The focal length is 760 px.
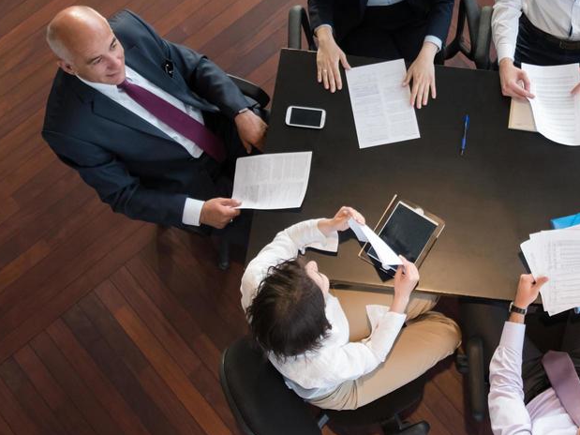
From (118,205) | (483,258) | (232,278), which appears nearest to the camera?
(483,258)

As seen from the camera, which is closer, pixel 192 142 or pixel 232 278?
pixel 192 142

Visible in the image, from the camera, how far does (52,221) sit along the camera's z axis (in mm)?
3969

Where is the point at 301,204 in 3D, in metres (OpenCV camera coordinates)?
(0.05, -0.05, 2.60)

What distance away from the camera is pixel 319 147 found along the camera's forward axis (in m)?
2.68

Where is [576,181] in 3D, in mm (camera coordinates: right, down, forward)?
(1000, -122, 2553)

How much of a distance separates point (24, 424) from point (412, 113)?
2294 millimetres

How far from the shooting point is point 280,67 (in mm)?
2833

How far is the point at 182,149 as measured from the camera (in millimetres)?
3043

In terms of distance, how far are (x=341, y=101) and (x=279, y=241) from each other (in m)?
0.58

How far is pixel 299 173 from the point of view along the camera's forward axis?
104 inches

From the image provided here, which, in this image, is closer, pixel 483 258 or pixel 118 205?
pixel 483 258

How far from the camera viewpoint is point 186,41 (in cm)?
409

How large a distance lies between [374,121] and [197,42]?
5.56 feet

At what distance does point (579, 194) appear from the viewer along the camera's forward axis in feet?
8.33

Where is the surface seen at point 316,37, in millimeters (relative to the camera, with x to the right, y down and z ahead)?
(108, -717, 3001)

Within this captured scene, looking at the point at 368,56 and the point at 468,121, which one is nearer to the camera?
the point at 468,121

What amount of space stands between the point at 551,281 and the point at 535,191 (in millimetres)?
315

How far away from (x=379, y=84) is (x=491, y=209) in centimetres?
62

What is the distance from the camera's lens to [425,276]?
2.51 m

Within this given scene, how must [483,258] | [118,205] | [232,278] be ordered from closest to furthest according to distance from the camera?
[483,258]
[118,205]
[232,278]

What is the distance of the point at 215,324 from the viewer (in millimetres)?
3739

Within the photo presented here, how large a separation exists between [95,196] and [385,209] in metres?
1.87
